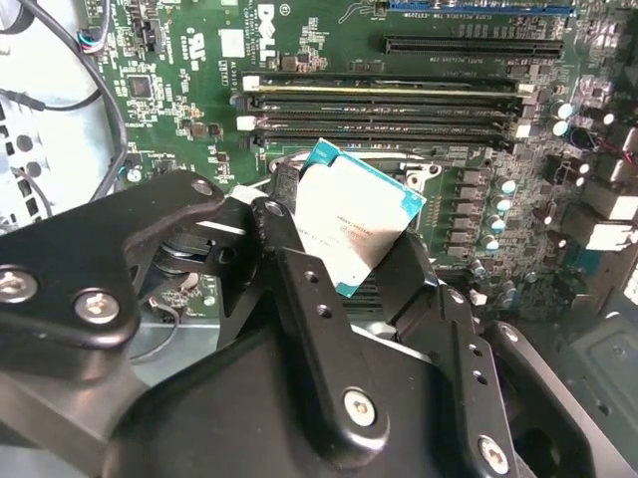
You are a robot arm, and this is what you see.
Can you estimate how far the spot at (x=541, y=29) is from the cpu at (x=355, y=224)? -> 15.8 cm.
Can you estimate how far the spot at (x=634, y=167) is from the spot at (x=597, y=68)? -> 6.0 cm.
Can you estimate how far the spot at (x=147, y=213) is from the spot at (x=352, y=369)? -> 5.5 cm.
Can you estimate how far the spot at (x=568, y=435) is from the spot at (x=216, y=331)? -> 24.1 cm.
